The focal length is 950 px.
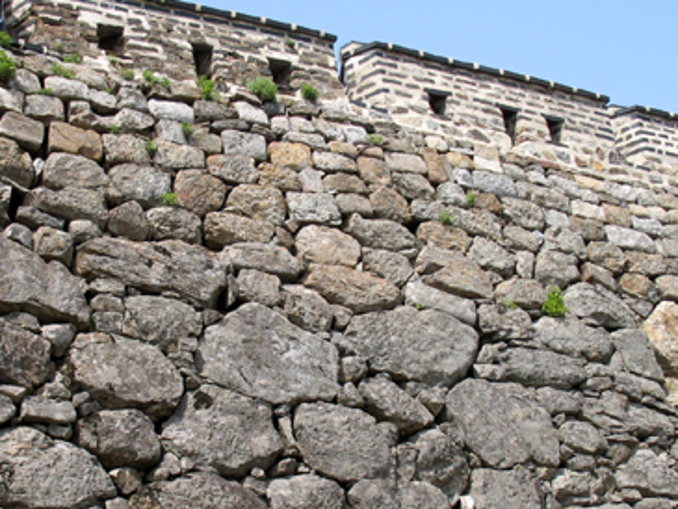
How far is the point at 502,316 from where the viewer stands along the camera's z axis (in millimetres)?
7819

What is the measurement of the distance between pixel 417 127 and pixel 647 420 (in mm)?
3211

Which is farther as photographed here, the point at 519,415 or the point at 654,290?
the point at 654,290

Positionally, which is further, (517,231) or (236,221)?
(517,231)

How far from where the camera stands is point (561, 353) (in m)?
7.97

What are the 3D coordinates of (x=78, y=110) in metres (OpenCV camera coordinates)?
(-1.89, -1.05, 6.78)

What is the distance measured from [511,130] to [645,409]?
119 inches

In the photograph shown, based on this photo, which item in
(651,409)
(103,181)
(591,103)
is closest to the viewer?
(103,181)

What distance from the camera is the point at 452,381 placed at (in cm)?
725

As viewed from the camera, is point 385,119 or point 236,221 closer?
point 236,221

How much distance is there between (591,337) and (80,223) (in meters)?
4.42

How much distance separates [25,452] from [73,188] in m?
1.94

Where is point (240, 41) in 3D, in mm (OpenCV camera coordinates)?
(-870, -1867, 8348)

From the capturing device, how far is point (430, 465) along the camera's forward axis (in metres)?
6.71

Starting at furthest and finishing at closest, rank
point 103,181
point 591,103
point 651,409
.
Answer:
point 591,103 → point 651,409 → point 103,181

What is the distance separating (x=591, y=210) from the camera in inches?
363

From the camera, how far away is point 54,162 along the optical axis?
6.40 meters

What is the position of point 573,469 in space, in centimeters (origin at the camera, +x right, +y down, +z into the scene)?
(179, 165, 741)

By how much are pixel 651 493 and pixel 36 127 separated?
18.0 feet

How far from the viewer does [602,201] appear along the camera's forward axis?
30.8 ft

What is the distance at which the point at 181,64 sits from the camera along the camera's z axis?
310 inches

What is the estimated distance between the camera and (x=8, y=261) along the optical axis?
5.79 metres

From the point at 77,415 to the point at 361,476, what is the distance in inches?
77.2
